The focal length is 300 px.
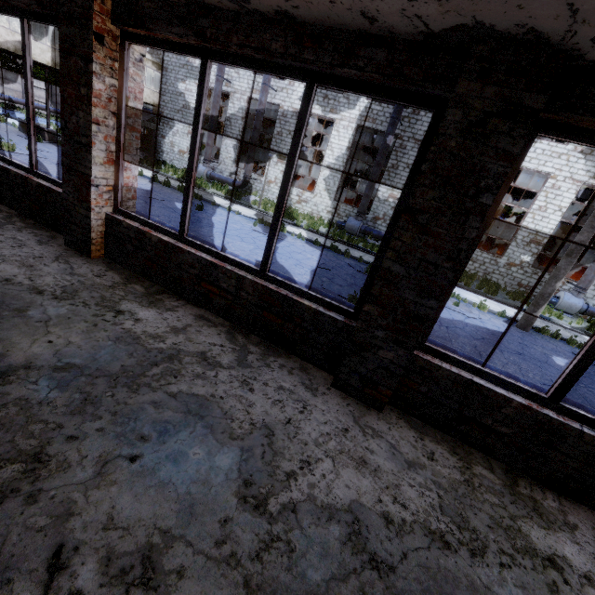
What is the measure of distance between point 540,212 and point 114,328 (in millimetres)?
22457

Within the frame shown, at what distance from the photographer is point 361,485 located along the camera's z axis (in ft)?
7.61

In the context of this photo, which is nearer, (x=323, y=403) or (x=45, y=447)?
(x=45, y=447)

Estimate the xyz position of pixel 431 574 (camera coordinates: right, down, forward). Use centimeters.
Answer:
(86, 177, 190)

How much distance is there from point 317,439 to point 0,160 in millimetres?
6924

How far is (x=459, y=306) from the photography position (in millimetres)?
12367

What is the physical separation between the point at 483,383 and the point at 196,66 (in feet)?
98.5

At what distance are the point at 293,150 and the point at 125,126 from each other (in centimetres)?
252

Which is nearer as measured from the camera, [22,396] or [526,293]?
[22,396]

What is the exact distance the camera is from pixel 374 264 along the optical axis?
309 centimetres

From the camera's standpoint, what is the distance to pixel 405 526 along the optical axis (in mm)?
2129

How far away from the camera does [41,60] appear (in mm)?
18156

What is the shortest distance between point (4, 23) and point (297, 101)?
40.3 metres

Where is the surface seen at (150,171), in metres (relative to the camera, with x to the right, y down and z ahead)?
(-10.63, -9.09, 21.47)

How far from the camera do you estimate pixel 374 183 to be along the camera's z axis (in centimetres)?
1970

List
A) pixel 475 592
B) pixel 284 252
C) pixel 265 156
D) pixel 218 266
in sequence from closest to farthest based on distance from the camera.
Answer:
pixel 475 592, pixel 218 266, pixel 284 252, pixel 265 156

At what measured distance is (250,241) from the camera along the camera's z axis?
12.3 m

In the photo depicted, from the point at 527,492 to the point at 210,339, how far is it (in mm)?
3466

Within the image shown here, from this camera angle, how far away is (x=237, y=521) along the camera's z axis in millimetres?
1856

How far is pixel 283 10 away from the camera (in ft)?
8.45

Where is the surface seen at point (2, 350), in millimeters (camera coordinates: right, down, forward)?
(-2479, 449, 2498)

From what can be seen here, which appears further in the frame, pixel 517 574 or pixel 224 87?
pixel 224 87

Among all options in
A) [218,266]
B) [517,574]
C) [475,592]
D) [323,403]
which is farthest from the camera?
[218,266]
